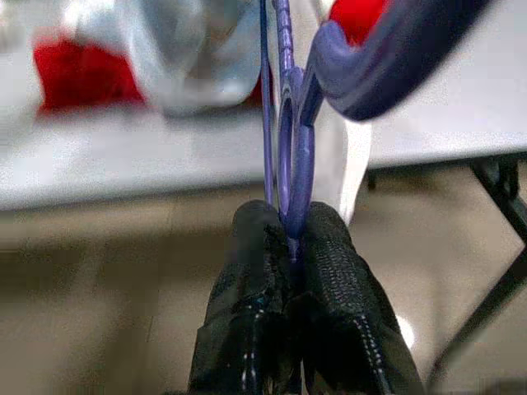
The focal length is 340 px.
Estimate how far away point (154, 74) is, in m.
0.273
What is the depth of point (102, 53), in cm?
31.4
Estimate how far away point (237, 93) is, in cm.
28.4
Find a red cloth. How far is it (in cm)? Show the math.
Location: (79, 74)
Opposite edges: (86, 45), (91, 105)
Apparent size = sqrt((91 - 86)^2 + (105 - 45)^2) = 60 px
Physical size: about 5.6 cm
Depth = focal length * physical size / apparent size = 340 * 5.6 / 60 = 31.7 cm
